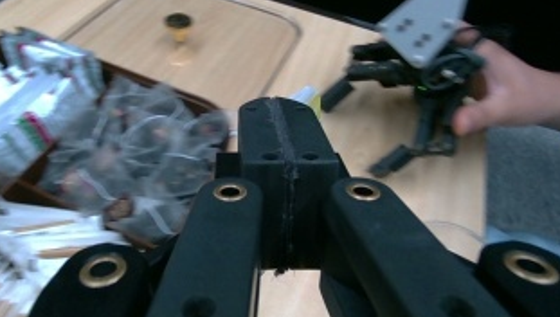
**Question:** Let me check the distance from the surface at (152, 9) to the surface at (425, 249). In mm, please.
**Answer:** 509 millimetres

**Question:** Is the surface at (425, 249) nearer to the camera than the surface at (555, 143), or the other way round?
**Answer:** the surface at (425, 249)

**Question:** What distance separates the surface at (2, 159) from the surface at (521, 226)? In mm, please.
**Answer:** 1189 millimetres

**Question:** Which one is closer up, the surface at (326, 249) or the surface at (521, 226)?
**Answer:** the surface at (326, 249)

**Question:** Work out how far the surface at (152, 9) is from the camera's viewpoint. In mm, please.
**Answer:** 489 millimetres

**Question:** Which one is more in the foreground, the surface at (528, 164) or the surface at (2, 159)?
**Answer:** the surface at (2, 159)

